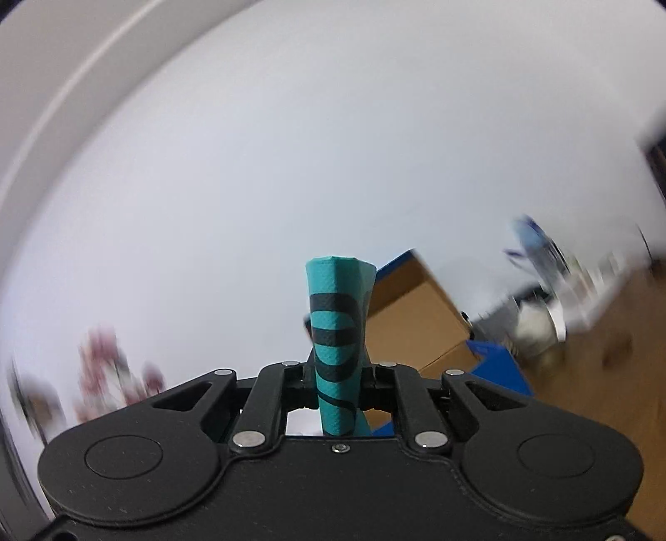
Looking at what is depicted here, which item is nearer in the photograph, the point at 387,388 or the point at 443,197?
the point at 387,388

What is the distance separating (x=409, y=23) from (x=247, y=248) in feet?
2.674

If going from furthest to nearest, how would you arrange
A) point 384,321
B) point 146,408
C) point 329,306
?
point 384,321 → point 329,306 → point 146,408

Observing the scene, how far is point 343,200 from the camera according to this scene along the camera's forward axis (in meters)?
0.689

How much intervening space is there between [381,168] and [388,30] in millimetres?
483

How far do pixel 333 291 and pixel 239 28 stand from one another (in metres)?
1.212

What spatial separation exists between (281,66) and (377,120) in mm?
362

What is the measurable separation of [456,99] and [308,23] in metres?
0.557

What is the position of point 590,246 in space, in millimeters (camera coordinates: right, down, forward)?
(575, -66, 555)

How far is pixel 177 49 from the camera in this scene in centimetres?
86.8

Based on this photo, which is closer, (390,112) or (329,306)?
(329,306)

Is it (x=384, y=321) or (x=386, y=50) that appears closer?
(x=384, y=321)

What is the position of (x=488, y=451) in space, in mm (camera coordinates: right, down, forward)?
(31, 37, 53)

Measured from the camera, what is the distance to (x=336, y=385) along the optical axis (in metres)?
0.094

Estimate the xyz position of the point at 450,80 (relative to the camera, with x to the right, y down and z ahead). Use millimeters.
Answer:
(277, -505, 660)

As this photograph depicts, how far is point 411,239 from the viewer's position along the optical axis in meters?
0.652

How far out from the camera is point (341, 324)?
3.66 inches

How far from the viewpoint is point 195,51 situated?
842mm

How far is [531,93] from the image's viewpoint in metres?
0.608

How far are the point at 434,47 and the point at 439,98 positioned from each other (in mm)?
198

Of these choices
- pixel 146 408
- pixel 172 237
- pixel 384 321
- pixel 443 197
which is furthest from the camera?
pixel 172 237

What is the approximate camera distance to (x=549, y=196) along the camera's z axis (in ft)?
1.927

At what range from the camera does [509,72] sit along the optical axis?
625mm
